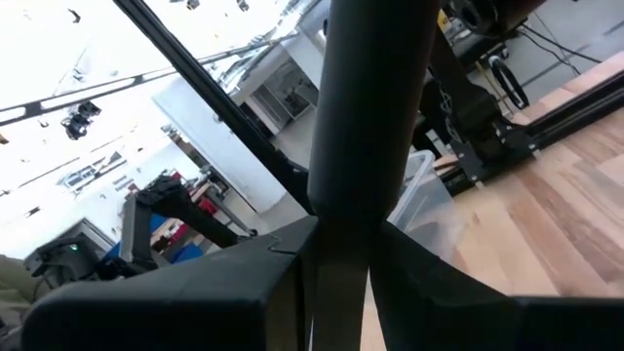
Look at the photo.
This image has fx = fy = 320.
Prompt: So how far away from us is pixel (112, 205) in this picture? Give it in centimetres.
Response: 481.6 cm

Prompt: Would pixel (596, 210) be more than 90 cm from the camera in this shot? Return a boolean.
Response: false

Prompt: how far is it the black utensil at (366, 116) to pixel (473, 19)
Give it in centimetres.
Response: 25.9 cm

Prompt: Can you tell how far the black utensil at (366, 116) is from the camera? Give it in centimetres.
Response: 7.9 cm

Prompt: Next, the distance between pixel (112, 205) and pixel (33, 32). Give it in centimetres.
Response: 267.6 cm

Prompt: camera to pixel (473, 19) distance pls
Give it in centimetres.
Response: 27.2 cm

